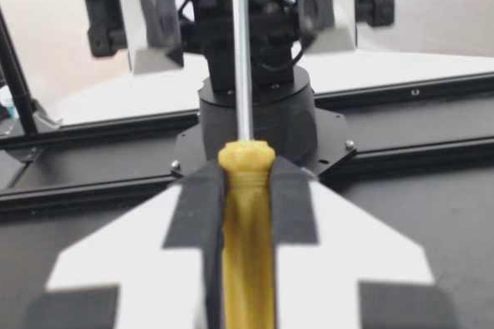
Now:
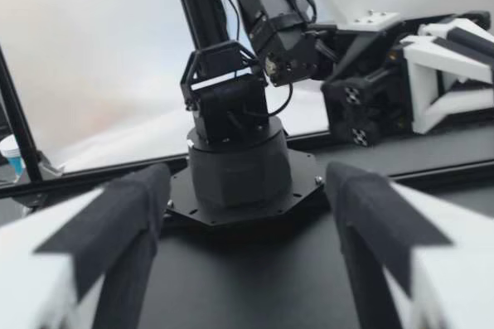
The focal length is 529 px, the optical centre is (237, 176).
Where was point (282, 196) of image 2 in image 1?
[307, 162]
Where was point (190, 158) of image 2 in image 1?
[201, 114]
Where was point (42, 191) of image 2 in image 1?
[38, 145]
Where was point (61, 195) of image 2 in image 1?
[58, 151]
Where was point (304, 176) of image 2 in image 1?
[332, 139]
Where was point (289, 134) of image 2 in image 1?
[315, 92]
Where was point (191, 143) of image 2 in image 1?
[201, 96]
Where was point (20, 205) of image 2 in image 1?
[12, 158]
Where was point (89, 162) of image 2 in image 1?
[90, 115]
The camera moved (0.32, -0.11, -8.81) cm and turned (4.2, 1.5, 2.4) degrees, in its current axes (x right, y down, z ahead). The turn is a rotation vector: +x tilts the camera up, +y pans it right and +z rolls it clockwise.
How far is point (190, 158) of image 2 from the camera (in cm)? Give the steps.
Match in image 1: (201, 114)
Lens distortion: small
With the camera's turn undone = (201, 114) rotated by (-4.2, -1.5, -2.4) degrees = (186, 155)
Parallax in x = 186 - 190 = -4 px, too small to triangulate
Estimated depth ~ 64.3 cm
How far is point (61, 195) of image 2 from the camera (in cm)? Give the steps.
Match in image 1: (58, 151)
Lens distortion: small
With the camera's turn undone = (58, 151) rotated by (-4.2, -1.5, -2.4) degrees = (42, 198)
Parallax in x = 42 - 61 = -19 px
Pixels from centre = 42 - 237 = -195 px
Depth = (focal length * move right - pixels from centre * move ahead) / parallax = (529 * 0.32 - (-195) * (-8.81)) / (-19) = (169.28 - 1717.95) / (-19) = -1548.67 / (-19) = 81.5 cm
